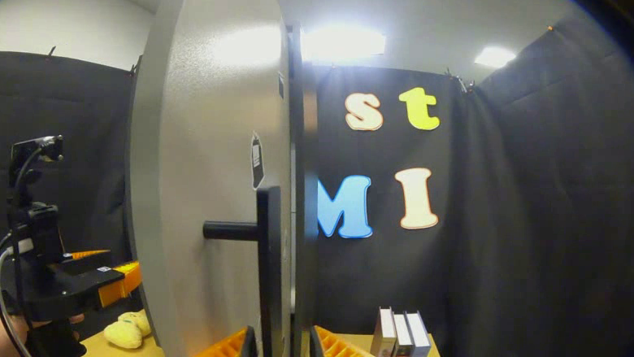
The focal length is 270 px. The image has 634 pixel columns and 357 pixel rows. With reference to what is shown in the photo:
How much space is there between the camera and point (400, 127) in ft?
3.78

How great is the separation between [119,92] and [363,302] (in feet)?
4.65

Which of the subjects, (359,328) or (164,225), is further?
(359,328)

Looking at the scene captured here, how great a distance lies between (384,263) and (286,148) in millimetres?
751

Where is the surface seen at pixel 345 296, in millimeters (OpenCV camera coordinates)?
(122, 495, 879)

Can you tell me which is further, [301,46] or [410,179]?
[410,179]

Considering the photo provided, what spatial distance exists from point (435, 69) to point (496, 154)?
776 millimetres

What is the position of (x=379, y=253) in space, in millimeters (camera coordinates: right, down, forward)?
(246, 316, 937)

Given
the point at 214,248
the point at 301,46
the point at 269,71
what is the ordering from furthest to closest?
the point at 301,46 → the point at 269,71 → the point at 214,248

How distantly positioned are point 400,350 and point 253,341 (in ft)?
1.42

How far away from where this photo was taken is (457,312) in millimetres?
773

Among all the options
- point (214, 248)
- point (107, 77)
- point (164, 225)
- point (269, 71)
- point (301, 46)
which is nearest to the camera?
point (164, 225)

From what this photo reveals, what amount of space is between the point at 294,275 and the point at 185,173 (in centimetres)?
36.6

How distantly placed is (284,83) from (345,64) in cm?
117.3

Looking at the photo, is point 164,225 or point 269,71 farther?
point 269,71

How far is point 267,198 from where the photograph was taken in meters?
0.11

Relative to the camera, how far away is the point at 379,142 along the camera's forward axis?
112.1 centimetres

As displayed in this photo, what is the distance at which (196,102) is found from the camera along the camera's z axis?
11.4 centimetres

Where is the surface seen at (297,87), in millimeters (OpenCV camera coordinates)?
(-29, -182, 428)

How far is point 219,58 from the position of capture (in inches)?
5.55

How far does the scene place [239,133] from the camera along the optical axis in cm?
17.5

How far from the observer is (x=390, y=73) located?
130.0 cm

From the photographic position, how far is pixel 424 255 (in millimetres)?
923
